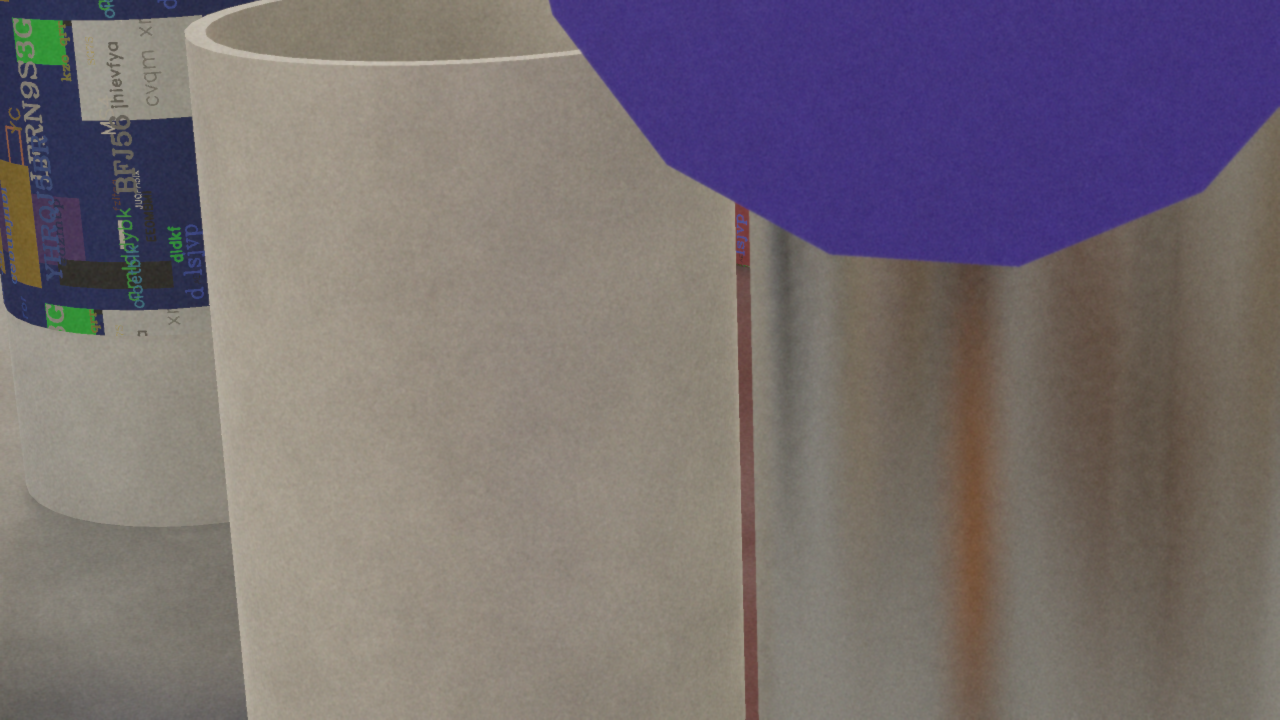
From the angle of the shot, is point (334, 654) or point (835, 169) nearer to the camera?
point (835, 169)

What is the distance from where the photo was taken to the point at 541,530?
1.065 ft

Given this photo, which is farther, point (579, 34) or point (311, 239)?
point (311, 239)

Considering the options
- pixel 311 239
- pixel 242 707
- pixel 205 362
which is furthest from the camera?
pixel 205 362

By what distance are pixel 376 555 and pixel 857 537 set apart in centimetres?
14.6

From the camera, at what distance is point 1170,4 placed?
0.157 meters

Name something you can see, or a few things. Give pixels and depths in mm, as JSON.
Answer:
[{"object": "mug", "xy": [464, 372], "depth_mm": 316}]

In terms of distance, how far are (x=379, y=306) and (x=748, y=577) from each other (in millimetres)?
136

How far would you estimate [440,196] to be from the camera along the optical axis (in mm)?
309

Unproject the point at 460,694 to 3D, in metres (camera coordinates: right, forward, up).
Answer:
(-0.026, 0.331, -0.048)

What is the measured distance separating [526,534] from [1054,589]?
0.482 feet

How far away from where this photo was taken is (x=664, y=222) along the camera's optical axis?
32.3 cm

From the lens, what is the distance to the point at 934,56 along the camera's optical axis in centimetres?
16.5

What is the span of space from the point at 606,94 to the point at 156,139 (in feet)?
0.509

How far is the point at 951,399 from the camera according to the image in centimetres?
18.4

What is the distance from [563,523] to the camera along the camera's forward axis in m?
0.326

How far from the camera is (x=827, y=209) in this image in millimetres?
172

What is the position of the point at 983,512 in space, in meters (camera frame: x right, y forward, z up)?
(0.028, 0.185, -0.012)
